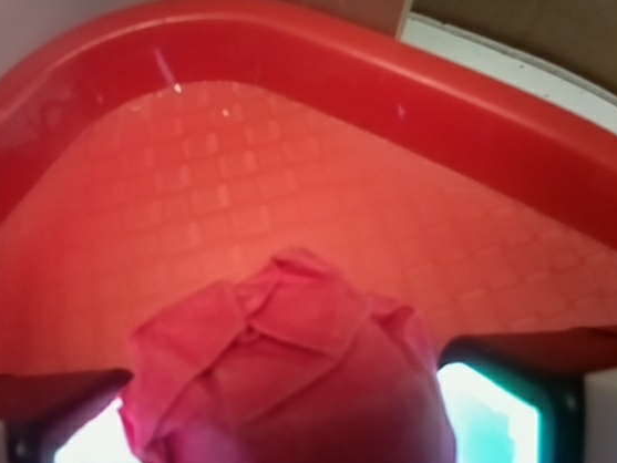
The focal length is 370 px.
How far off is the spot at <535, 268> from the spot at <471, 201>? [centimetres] 2.1
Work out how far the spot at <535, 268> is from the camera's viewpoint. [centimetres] 8.4
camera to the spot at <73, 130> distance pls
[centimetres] 9.5
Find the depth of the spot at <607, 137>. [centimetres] 7.7
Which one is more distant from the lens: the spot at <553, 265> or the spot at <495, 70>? spot at <495, 70>
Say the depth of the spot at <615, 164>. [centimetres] 7.4
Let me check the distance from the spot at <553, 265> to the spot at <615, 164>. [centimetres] 2.5
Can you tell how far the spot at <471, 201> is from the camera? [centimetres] 9.0
